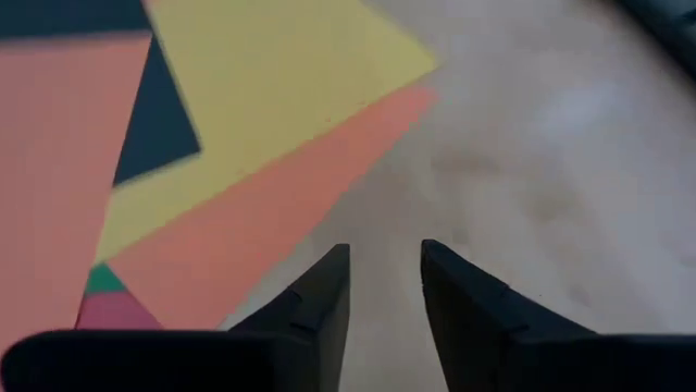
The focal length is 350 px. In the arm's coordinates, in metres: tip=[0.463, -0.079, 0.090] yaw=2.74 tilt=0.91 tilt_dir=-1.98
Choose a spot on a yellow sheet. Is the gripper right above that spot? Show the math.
Yellow sheet: at (281, 63)
Going straight down, the gripper lands at: (368, 322)
Error right in the image ≈ -0.066 m
Error up in the image ≈ 0.200 m
Image right, in the arm's axes = (cos(yaw), sin(yaw)) = (cos(2.74), sin(2.74)) = (-0.920, 0.391)
Image up, in the arm's axes = (-sin(yaw), cos(yaw)) = (-0.391, -0.920)
Move = error right × image right + error up × image up = -0.066 × (-0.920, 0.391) + 0.200 × (-0.391, -0.920) = (-0.017, -0.210) m
New position = tip + move = (0.463, -0.079) + (-0.017, -0.210) = (0.446, -0.289) m
Distance to move = √((-0.017)² + (-0.210)²) = 0.211 m
Lined up (within 0.02 m)? 0.211 ≥ 0.02, so no
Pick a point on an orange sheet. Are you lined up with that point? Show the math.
Orange sheet: at (69, 77)
Going straight down, the gripper lands at: (368, 322)
Error right in the image ≈ -0.234 m
Error up in the image ≈ 0.185 m
Image right, in the arm's axes = (cos(yaw), sin(yaw)) = (cos(2.74), sin(2.74)) = (-0.920, 0.391)
Image up, in the arm's axes = (-sin(yaw), cos(yaw)) = (-0.391, -0.920)
Move = error right × image right + error up × image up = -0.234 × (-0.920, 0.391) + 0.185 × (-0.391, -0.920) = (0.143, -0.262) m
New position = tip + move = (0.463, -0.079) + (0.143, -0.262) = (0.606, -0.341) m
Distance to move = √(0.143² + (-0.262)²) = 0.298 m
Lined up (within 0.02 m)? 0.298 ≥ 0.02, so no
